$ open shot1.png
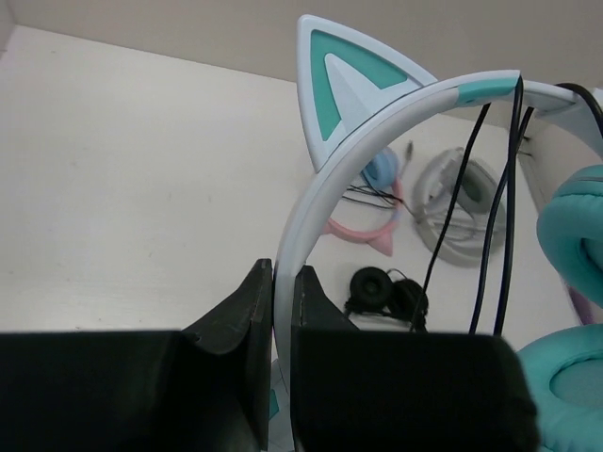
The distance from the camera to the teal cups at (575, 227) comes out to 0.159 meters.
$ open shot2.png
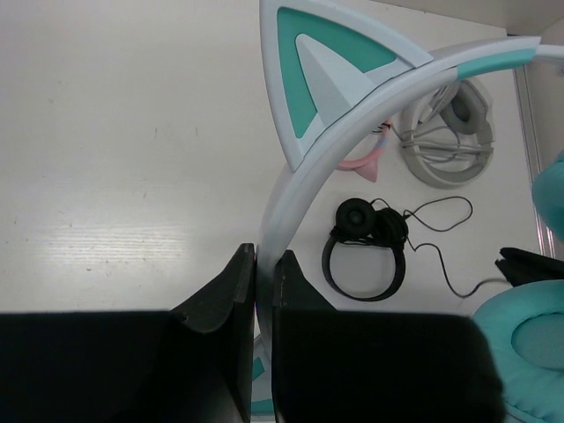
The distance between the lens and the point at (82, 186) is 0.505 meters.
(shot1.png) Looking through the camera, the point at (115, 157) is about 0.599 meters away.
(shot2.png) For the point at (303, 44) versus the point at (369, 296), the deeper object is the point at (369, 296).
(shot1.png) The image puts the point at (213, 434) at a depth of 0.055 meters.
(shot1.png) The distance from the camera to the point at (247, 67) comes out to 0.757 meters.
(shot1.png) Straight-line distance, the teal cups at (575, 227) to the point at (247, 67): 0.722 meters.
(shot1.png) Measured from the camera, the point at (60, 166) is 0.566 meters away.
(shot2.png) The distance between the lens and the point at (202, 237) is 0.544 meters.
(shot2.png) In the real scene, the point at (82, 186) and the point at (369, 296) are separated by 0.496 meters, point to point.
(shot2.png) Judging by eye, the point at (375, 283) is 0.617 meters from the camera.
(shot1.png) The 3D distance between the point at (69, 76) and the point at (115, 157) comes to 0.188 meters.
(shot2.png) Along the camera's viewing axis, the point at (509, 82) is 0.798 meters out.
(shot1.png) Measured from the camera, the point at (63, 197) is 0.547 meters away.
